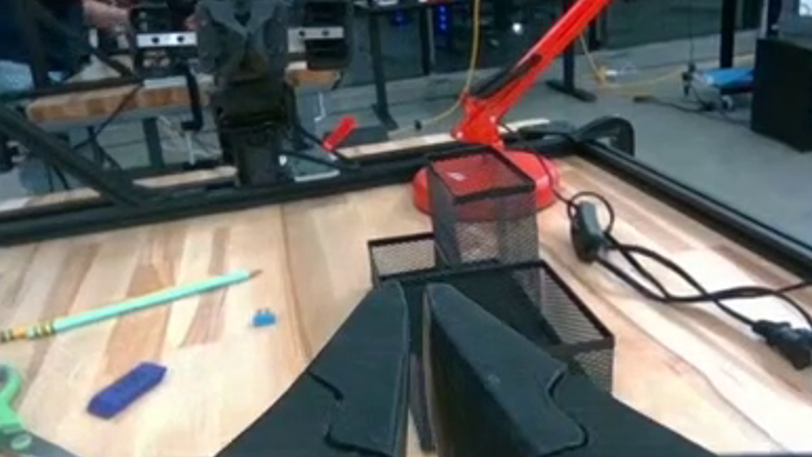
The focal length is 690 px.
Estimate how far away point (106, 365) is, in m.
0.473
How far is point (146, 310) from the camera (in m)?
0.548
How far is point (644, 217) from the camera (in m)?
0.607
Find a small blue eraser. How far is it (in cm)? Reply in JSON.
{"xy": [144, 378], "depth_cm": 45.0}
